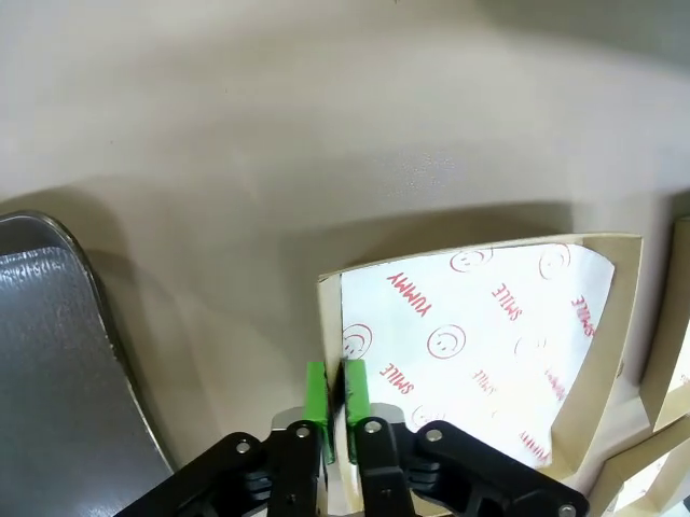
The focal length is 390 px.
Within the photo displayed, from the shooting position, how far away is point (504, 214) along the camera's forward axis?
5.97 inches

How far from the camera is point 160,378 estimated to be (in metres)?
0.162

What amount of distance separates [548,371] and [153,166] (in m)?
0.205

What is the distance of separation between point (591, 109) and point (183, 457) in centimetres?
26.4

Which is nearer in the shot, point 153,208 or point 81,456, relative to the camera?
point 153,208

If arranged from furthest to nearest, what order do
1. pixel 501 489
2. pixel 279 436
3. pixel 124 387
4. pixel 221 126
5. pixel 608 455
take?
pixel 608 455, pixel 124 387, pixel 221 126, pixel 279 436, pixel 501 489

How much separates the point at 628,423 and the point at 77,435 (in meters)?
0.361

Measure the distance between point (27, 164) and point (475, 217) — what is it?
0.629ft

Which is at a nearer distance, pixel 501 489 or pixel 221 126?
pixel 501 489

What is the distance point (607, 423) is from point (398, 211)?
21.6cm

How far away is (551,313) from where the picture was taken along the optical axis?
16.7 cm

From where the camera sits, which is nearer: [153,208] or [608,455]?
[153,208]

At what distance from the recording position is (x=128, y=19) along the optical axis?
0.112 m

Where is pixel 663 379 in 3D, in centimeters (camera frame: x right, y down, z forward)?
(19.2, 7.0, 17.0)

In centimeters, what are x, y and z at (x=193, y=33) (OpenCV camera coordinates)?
(-5.5, -8.3, 11.7)

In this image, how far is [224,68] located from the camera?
0.123 m

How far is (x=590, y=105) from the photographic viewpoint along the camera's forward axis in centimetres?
13.8

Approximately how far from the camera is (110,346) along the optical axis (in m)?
0.151

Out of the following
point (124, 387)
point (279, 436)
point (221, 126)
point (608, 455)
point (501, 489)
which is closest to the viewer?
point (501, 489)

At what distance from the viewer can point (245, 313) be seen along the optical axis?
155mm

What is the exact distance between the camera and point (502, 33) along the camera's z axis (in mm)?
126

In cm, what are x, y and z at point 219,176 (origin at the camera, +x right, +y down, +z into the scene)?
(-4.6, -3.2, 13.6)

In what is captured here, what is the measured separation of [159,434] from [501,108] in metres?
0.218
